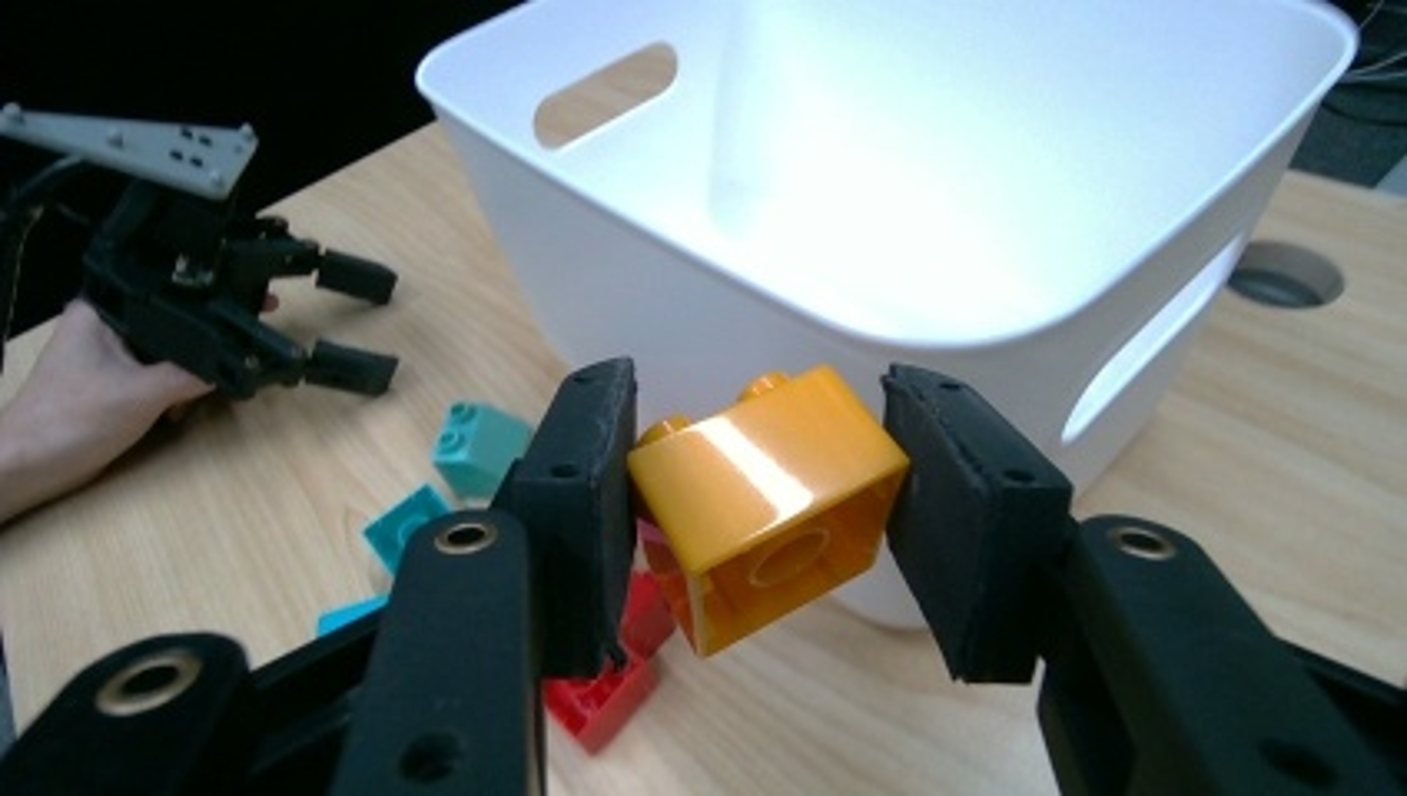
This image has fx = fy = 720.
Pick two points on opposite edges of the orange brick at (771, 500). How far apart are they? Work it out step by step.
Real size ≈ 2.9 cm
Opposite edges: (726, 409), (820, 596)
Apparent size = √((820 - 726)² + (596 - 409)²) = 209 px
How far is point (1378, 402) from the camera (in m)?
0.276
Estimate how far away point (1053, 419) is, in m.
0.163
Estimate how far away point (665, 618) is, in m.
0.250
